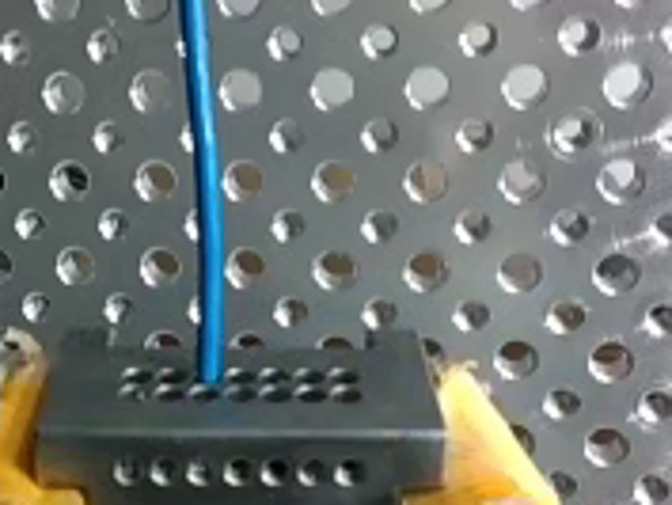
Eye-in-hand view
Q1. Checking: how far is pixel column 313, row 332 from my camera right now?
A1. The estimated depth of pixel column 313, row 332 from the camera is 0.261m.

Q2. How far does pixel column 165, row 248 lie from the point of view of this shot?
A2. The photo places pixel column 165, row 248 at a depth of 0.258m.

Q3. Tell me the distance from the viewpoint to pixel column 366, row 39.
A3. From where the picture was taken, pixel column 366, row 39 is about 0.245m away.

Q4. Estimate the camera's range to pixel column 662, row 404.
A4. The range from the camera to pixel column 662, row 404 is 0.263m.

